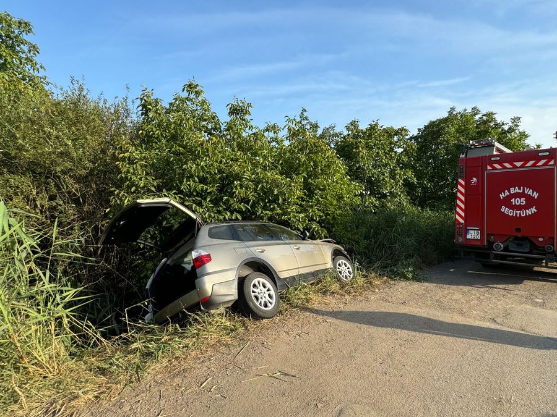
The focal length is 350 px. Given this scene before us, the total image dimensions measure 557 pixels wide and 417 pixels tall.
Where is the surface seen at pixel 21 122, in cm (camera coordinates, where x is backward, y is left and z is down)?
(-603, 432, -145)

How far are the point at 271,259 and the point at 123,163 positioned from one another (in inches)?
133

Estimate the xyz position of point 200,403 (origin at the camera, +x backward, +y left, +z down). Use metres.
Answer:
(-2.99, 0.66, 1.66)

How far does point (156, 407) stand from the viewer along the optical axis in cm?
296

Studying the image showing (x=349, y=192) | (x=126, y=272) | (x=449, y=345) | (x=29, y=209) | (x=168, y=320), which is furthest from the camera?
(x=349, y=192)

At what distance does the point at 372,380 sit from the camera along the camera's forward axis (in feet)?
10.4

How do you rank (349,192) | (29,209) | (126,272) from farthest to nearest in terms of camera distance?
1. (349,192)
2. (126,272)
3. (29,209)

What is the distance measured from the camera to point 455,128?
14006 mm

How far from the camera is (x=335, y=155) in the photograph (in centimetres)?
868

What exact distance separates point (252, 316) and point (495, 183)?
19.9ft

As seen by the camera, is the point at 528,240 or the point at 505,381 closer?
the point at 505,381

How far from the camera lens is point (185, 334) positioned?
4.23 m

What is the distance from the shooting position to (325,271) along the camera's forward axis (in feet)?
21.3

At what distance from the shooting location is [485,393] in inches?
113

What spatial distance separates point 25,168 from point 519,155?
369 inches

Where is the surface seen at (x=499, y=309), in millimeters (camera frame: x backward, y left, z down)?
(-5167, -3378, 1540)

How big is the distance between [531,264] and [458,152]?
800cm

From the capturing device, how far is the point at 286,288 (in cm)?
561

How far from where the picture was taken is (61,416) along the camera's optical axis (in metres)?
2.83

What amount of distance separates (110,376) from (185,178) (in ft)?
12.9

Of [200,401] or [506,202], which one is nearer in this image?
[200,401]

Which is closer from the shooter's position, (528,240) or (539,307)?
(539,307)

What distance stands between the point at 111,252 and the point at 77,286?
86 cm
